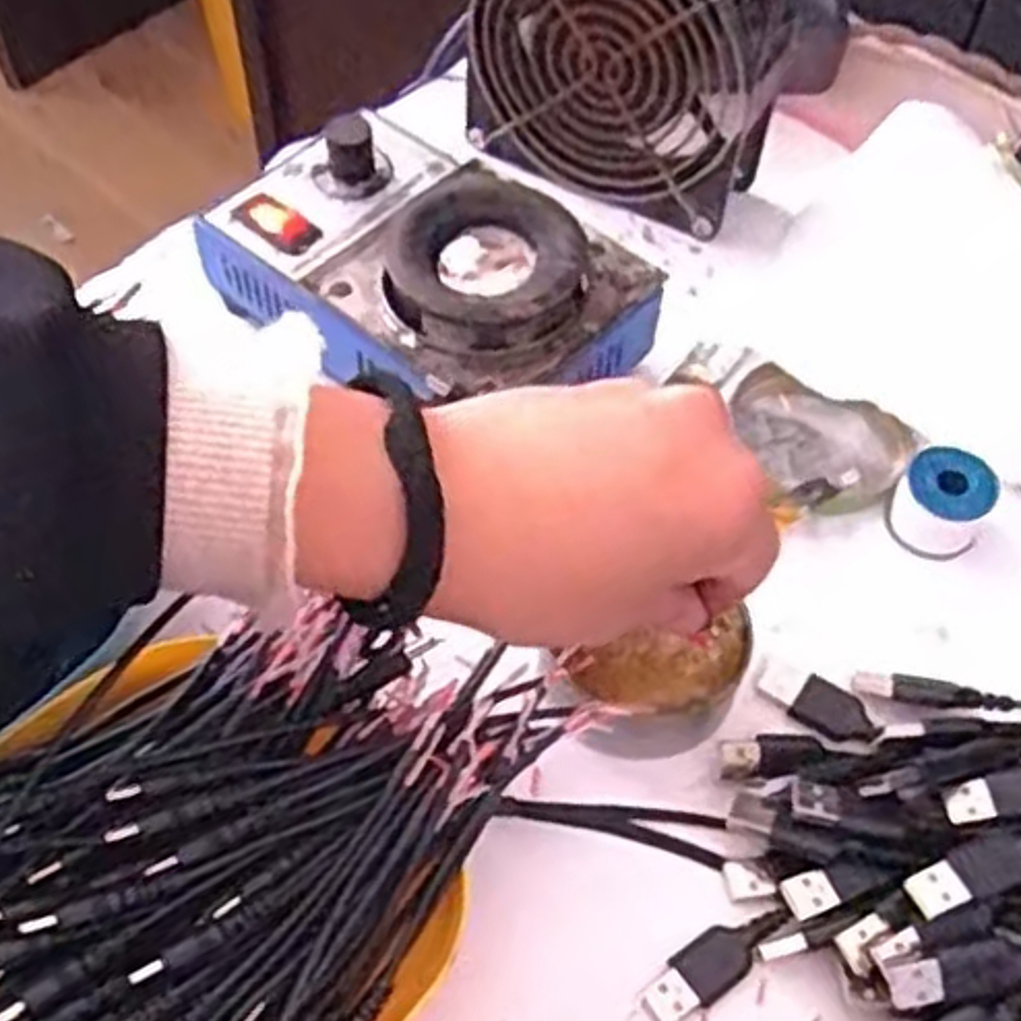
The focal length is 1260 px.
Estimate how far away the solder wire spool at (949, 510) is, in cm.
42.8
